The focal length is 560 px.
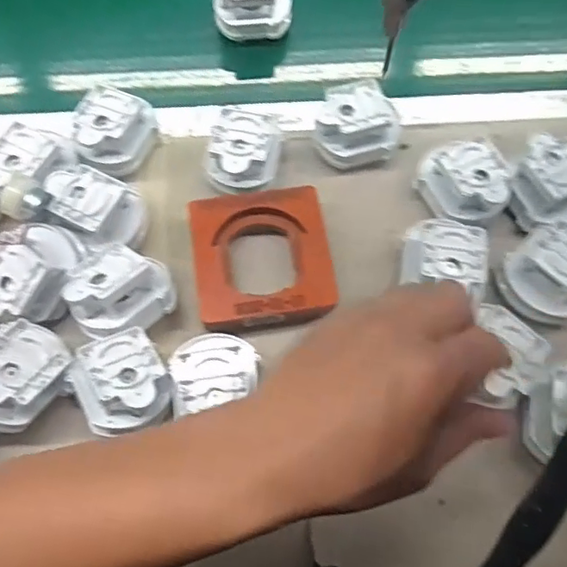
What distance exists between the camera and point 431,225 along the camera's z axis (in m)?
0.405

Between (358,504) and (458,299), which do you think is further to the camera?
(458,299)

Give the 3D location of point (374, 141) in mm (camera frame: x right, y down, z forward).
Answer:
(73, -114, 450)

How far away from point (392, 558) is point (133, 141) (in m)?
0.355

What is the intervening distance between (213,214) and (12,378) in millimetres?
179

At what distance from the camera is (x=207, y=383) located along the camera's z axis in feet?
1.178

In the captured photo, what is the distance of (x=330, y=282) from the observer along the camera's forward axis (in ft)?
1.331

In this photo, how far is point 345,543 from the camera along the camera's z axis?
1.203 feet

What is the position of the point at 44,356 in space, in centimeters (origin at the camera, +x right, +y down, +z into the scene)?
(-15.7, 4.8, 36.6)

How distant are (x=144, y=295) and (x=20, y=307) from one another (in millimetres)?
84

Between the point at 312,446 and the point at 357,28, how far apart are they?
45.9cm

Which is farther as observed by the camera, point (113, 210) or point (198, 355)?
point (113, 210)

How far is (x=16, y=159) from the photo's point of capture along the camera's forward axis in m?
0.416

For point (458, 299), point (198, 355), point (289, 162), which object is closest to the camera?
point (458, 299)

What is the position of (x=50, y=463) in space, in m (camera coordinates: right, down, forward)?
(-0.105, 0.081, 0.254)

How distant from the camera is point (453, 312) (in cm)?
26.6

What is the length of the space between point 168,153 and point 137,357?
0.191 m

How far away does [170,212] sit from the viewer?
1.501 ft

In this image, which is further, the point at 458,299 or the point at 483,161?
the point at 483,161

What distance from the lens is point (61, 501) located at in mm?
240

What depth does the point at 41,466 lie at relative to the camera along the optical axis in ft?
0.831

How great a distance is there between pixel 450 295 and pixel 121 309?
8.79 inches

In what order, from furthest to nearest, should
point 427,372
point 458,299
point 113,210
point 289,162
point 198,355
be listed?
point 289,162, point 113,210, point 198,355, point 458,299, point 427,372
